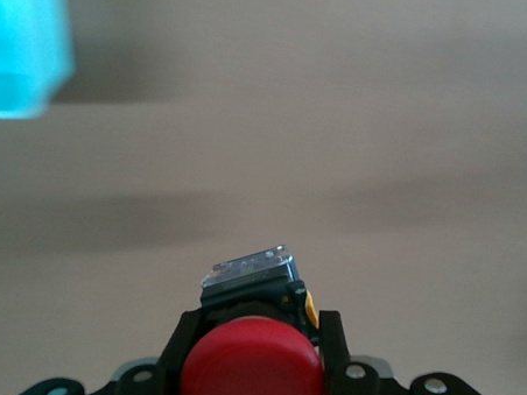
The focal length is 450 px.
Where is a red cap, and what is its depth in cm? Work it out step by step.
Position in the image: (252, 379)
Endpoints: (182, 378), (322, 378)
Span in the image = 322 - 182 = 140 px
Real span ≈ 3.7 cm
Distance = focal length * real span / span in the image = 450 * 3.7 / 140 = 11.9 cm
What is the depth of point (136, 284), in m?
0.301
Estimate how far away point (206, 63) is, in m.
0.262
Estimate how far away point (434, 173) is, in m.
0.310
